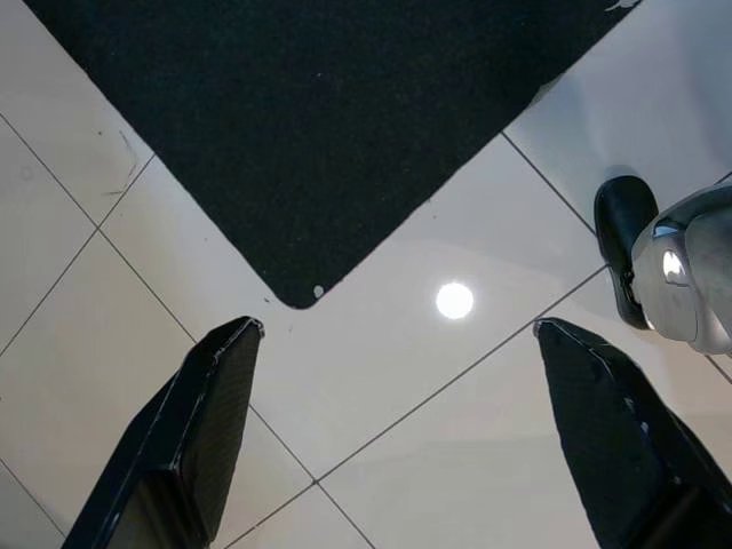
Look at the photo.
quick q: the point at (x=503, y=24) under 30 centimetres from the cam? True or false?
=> False
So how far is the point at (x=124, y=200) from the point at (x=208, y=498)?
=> The distance is about 82 centimetres.
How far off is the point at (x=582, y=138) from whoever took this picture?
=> About 59 centimetres from the camera.
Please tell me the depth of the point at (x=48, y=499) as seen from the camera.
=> Looks like 90 centimetres.
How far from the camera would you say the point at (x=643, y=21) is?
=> Depth: 55 centimetres.
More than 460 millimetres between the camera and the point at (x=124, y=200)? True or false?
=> True
